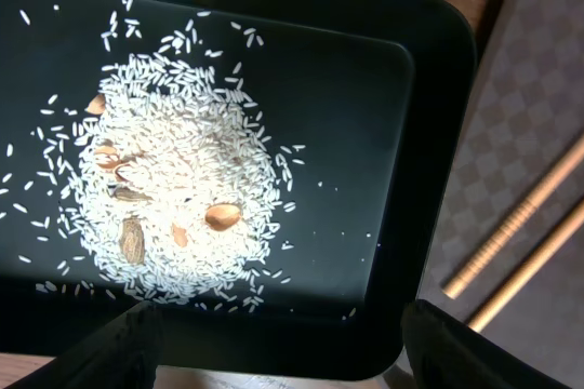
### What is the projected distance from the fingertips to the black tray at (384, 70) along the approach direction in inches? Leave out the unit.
5.0

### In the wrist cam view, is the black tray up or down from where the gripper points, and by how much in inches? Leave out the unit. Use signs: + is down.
-2.0

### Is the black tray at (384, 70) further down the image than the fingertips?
no

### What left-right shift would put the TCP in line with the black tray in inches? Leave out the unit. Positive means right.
2.2

